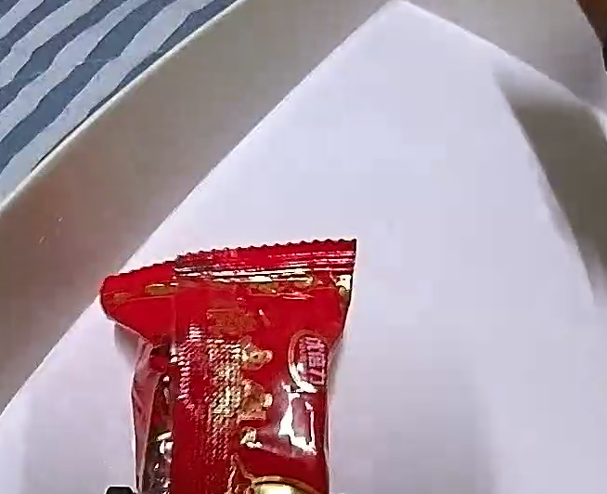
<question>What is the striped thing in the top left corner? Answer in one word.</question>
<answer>Cloth</answer>
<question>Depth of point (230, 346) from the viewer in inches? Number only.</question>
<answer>4.3</answer>
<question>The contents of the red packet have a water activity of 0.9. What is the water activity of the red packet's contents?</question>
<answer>The water activity of its contents is 0.9.</answer>
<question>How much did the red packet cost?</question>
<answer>The photo doesn't show a price, so I can't tell.</answer>
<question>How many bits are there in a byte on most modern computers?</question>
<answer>Eight bits</answer>
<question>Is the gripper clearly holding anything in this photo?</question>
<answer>It isn't clear, as little if any of the gripper can be seen, though a red packet lies at the bottom of the view.</answer>
